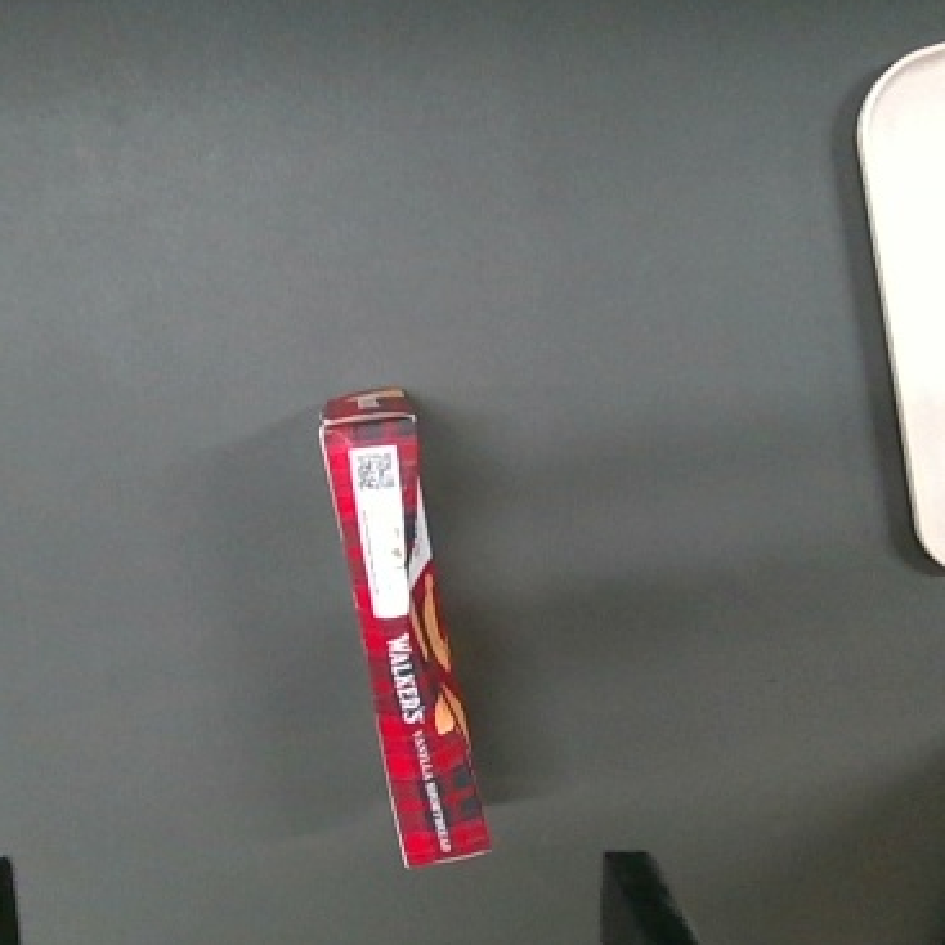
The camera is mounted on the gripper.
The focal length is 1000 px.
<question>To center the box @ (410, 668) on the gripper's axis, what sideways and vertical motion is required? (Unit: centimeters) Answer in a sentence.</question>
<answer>The gripper should go 2.9 cm to the right and 4.8 cm down.</answer>
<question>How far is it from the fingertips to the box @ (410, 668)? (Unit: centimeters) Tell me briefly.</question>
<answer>The gap is 27.6 cm.</answer>
